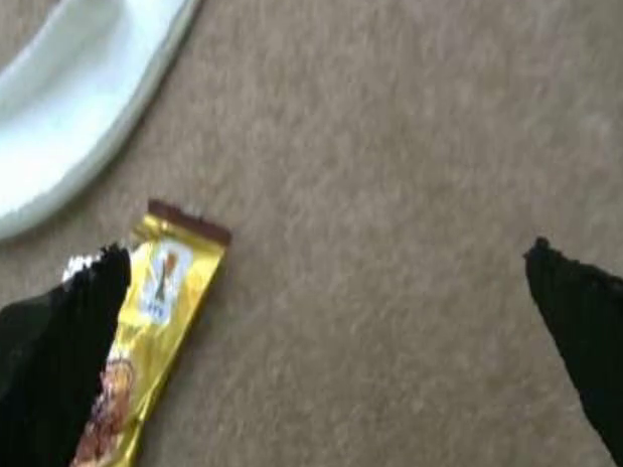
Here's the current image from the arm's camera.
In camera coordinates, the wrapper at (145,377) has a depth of 20.9 cm.
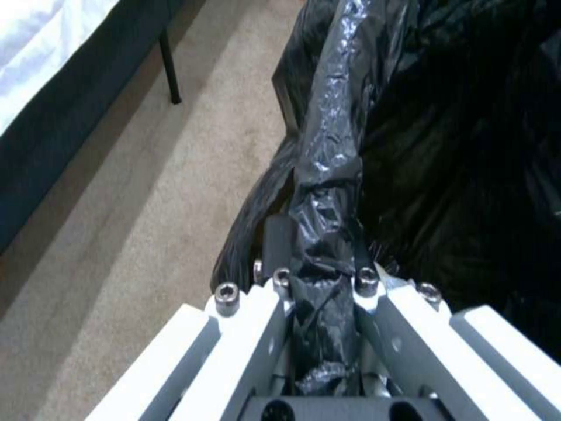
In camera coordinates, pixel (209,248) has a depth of 62.9 cm.
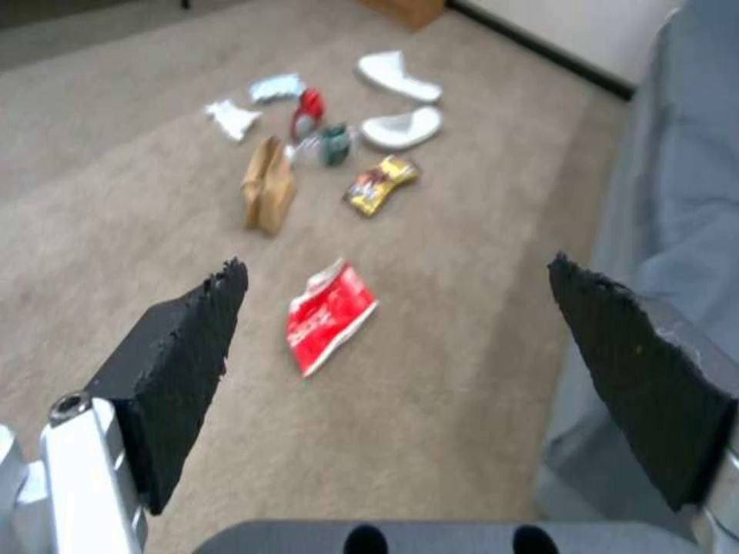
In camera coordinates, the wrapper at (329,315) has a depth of 59.9 cm.
